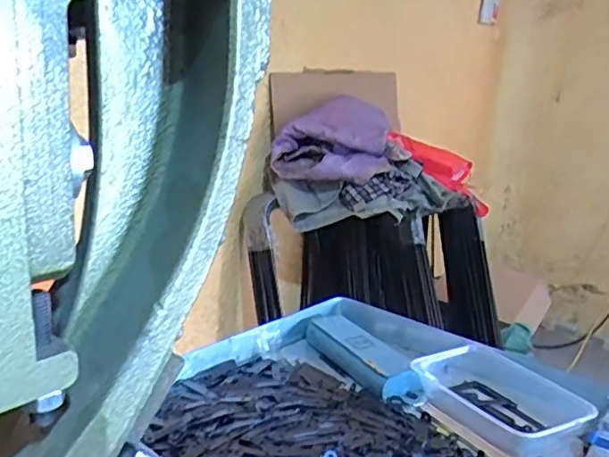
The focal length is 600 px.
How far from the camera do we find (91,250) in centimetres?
21.6

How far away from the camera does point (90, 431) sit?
195 mm

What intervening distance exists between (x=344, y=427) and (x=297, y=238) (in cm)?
121.8

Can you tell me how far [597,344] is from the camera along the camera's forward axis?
260.8 centimetres

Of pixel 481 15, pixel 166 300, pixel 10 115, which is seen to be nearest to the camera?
pixel 10 115

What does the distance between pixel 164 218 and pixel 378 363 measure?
1.577 feet

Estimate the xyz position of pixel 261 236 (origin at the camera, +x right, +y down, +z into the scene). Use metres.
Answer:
(-0.112, 0.022, 1.560)

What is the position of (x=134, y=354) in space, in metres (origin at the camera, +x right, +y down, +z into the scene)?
(-0.057, 0.042, 0.202)

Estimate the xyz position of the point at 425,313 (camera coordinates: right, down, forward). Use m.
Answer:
(0.355, 0.250, 1.766)

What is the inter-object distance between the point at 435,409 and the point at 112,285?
472mm

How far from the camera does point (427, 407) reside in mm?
616

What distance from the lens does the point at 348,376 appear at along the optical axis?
680 millimetres

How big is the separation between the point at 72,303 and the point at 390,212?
134.8 cm

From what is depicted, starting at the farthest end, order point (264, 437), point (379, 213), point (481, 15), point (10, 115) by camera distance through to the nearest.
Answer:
point (481, 15), point (379, 213), point (264, 437), point (10, 115)

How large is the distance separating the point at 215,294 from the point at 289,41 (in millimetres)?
699

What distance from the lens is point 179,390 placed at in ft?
1.962

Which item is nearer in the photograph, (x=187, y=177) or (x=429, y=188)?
(x=187, y=177)

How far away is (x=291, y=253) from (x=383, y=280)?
0.950 feet

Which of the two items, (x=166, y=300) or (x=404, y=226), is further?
(x=404, y=226)

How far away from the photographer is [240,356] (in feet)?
2.238

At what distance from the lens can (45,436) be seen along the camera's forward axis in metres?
0.204

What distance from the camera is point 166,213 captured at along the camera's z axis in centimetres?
22.1

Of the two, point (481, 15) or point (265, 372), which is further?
point (481, 15)
